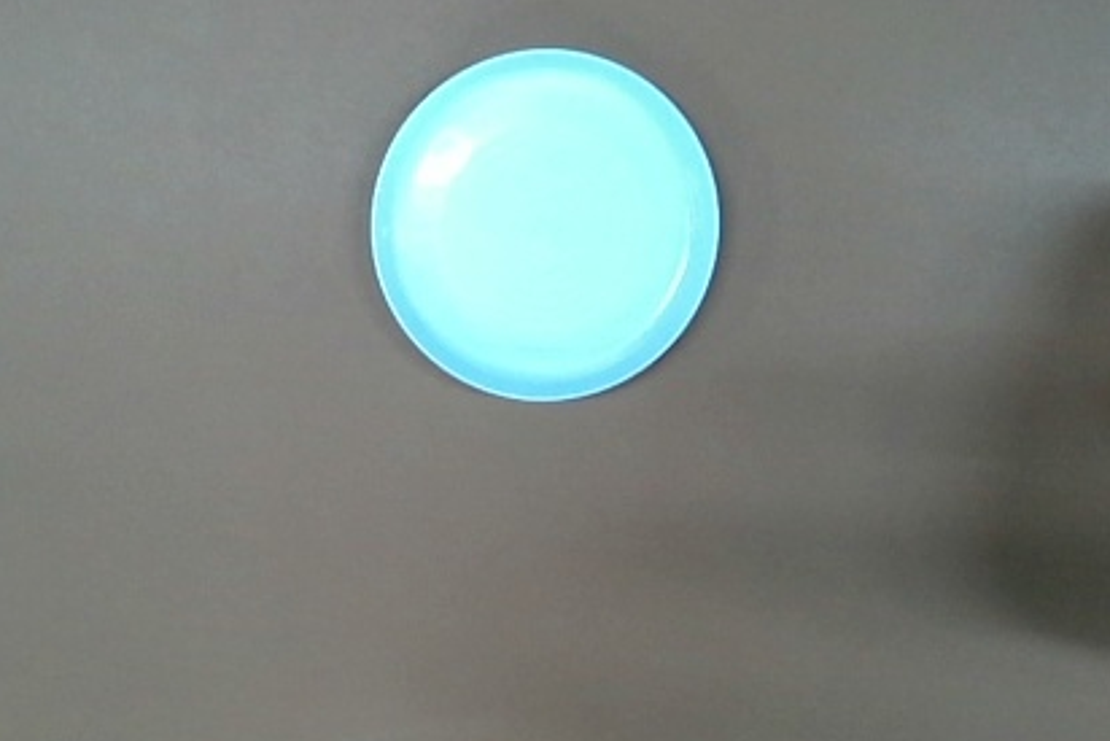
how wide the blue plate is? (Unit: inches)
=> 7.3
